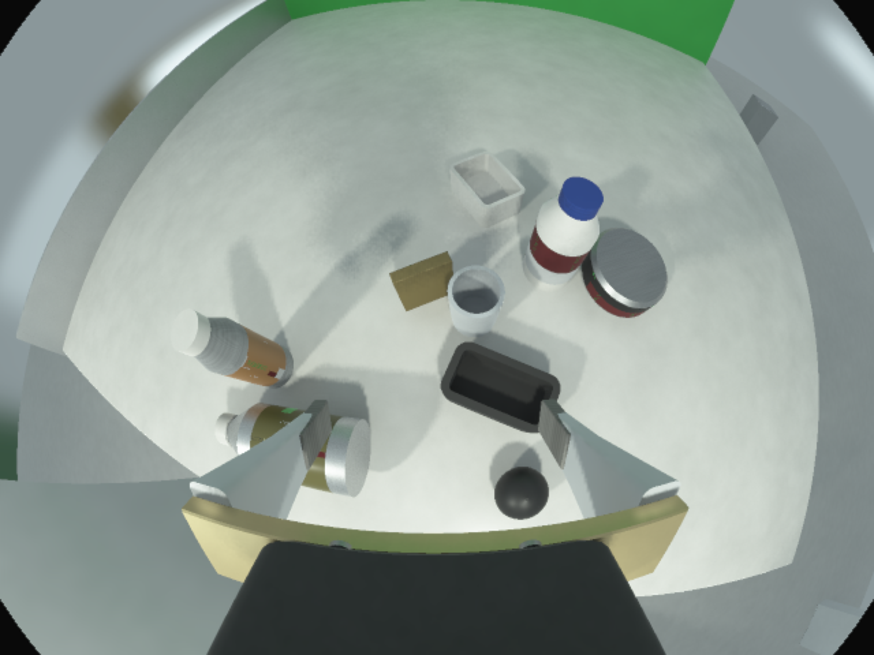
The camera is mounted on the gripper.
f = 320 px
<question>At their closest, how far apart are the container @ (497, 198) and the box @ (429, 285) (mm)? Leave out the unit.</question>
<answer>72</answer>
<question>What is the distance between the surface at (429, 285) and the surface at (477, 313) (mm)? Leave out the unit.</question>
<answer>51</answer>
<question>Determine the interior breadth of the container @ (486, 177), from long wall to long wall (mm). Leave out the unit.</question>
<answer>43</answer>
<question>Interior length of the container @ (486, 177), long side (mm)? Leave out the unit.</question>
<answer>63</answer>
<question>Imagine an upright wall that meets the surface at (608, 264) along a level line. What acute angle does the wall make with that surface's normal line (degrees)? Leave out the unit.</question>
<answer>0</answer>
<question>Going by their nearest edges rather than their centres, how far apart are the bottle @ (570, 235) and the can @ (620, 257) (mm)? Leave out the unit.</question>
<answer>10</answer>
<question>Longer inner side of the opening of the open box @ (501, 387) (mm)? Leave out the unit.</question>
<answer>75</answer>
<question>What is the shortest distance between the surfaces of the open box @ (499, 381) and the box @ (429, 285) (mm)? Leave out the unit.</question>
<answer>54</answer>
